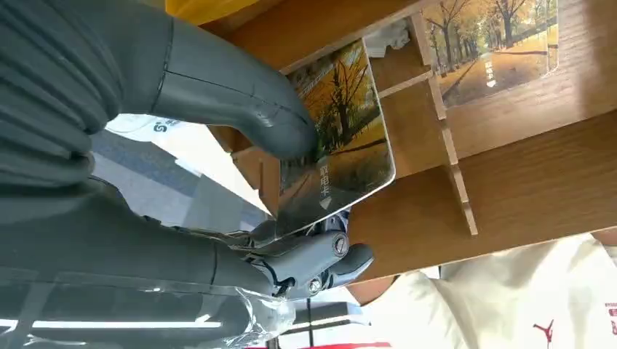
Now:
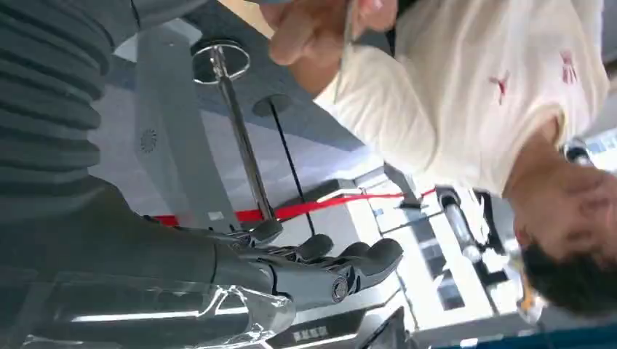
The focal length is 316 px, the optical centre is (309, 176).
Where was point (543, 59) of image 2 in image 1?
[587, 313]
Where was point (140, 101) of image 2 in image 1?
[188, 218]
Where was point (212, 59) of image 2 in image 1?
hidden
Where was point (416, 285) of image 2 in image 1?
out of view
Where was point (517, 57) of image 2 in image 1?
[560, 307]
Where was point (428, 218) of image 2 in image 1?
out of view
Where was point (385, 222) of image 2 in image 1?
out of view
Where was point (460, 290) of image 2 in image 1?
out of view
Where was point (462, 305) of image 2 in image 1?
out of view
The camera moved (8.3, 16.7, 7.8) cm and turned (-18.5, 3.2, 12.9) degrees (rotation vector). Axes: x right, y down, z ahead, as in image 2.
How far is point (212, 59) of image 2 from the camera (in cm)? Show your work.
Same point in image 1: hidden, so can't triangulate
Estimated depth ≈ 162.4 cm
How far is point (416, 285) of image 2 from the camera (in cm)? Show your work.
Same point in image 1: out of view, so can't triangulate
Estimated depth ≈ 468.7 cm
